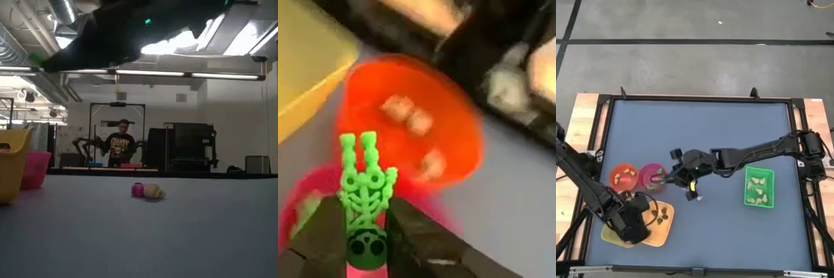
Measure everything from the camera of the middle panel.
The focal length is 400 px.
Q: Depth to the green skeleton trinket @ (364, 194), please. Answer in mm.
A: 102 mm from the camera.
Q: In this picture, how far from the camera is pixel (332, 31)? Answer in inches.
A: Estimated at 12.8 in.
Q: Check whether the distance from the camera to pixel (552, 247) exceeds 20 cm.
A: yes
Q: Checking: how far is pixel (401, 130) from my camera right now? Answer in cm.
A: Roughly 34.9 cm.
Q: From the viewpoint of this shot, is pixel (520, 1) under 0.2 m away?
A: no
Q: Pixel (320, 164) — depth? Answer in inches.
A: Around 11.3 in.
